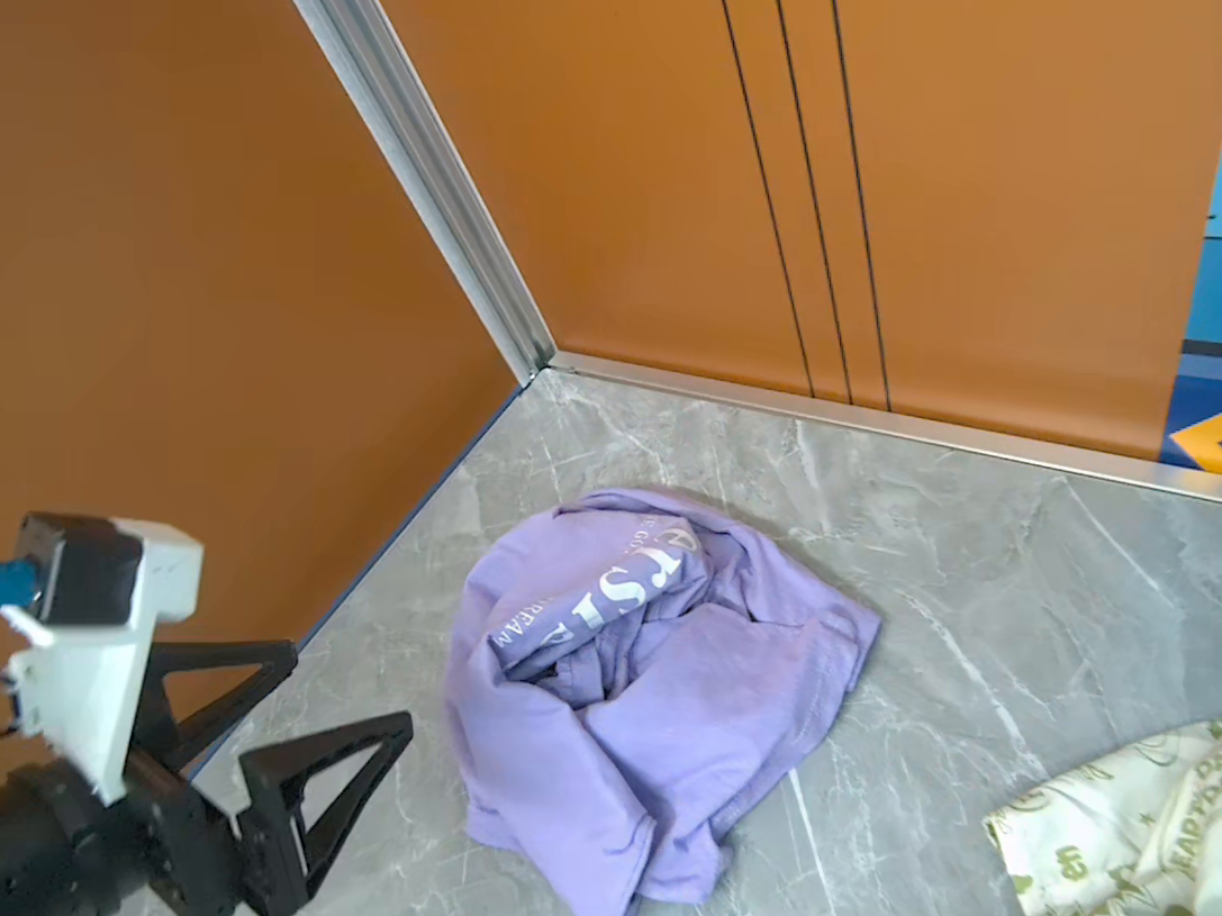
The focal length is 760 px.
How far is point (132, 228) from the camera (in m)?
0.533
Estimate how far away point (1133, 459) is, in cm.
52.5
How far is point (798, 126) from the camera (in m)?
0.489
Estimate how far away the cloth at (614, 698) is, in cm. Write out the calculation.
Real size ≈ 25.6 cm
Opposite edges: (507, 847), (740, 525)
Apparent size = √((740 − 507)² + (847 − 525)²) = 397 px
Distance = focal length × real size ÷ apparent size = 760 × 25.6 ÷ 397 = 49.0 cm
